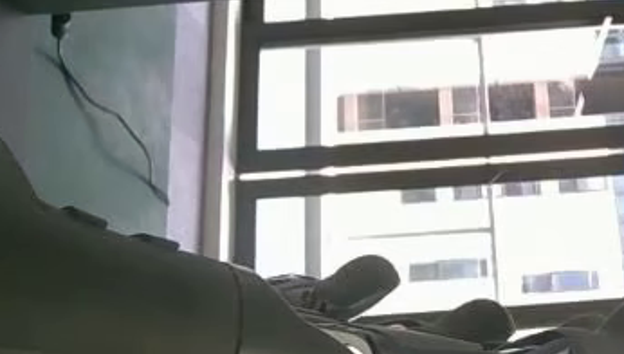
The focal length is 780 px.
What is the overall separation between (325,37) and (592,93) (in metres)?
1.177

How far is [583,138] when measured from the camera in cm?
293.6

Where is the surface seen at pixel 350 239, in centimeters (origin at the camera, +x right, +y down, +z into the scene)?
(16.8, 24.4, 315.0)

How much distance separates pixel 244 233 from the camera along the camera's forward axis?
3290 mm

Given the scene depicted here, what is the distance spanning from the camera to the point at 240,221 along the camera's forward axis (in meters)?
3.308

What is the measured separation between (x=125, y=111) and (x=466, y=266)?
7.709 feet

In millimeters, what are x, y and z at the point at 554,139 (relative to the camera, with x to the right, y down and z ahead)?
(958, -143, 2965)

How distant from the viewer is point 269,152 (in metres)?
3.350

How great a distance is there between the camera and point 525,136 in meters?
3.000

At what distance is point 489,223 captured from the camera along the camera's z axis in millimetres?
2997

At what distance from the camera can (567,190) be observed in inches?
115.37

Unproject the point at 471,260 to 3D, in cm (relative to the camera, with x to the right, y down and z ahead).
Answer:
(62.0, 32.5, 297.9)

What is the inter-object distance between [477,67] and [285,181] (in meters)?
0.915

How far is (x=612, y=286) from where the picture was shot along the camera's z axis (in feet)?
9.145

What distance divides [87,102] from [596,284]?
2476 mm

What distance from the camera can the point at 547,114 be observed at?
3.040m
